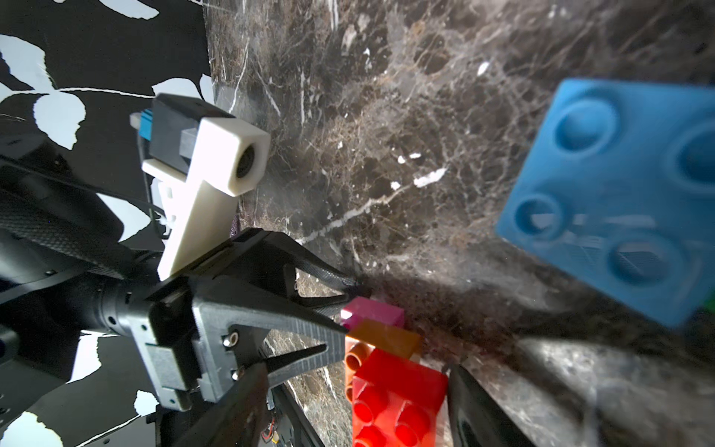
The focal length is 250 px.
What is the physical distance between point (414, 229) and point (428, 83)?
6.4 centimetres

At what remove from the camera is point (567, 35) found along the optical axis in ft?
0.247

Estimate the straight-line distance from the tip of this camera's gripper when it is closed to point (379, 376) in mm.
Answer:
9

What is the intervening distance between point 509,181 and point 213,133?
12.7cm

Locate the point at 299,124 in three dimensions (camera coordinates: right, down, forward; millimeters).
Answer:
(-48, -87, 224)

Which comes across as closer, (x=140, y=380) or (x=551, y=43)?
(x=551, y=43)

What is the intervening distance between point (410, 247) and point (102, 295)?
19.1cm

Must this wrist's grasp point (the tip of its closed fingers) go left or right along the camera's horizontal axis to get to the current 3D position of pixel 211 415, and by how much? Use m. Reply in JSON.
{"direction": "left", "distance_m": 0.040}

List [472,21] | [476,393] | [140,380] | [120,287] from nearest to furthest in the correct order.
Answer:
[476,393], [472,21], [120,287], [140,380]

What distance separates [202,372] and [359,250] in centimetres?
10.8

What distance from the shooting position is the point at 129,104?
0.500 meters

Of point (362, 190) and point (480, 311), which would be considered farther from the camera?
point (362, 190)

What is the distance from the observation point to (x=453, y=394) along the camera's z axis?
82 mm

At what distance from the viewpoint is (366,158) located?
156 mm

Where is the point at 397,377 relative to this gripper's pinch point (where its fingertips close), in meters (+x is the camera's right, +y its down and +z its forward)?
(0.015, 0.001, -0.002)

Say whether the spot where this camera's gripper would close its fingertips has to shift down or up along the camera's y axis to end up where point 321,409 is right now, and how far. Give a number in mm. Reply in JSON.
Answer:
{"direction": "down", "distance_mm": 120}

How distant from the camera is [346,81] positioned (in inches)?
6.41

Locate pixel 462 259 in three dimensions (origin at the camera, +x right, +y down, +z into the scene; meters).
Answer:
(0.048, 0.012, 0.111)

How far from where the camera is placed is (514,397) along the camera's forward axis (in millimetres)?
100

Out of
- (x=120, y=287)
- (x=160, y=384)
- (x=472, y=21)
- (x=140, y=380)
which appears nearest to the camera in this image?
(x=472, y=21)

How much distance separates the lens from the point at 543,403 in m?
0.092

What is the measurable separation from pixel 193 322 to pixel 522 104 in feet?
0.568

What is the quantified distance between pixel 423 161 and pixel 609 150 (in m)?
0.080

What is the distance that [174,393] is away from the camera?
129 mm

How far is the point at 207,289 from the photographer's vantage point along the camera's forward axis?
123mm

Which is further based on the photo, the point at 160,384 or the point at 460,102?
the point at 160,384

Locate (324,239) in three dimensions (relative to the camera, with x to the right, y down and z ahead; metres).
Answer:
(-0.025, 0.008, 0.211)
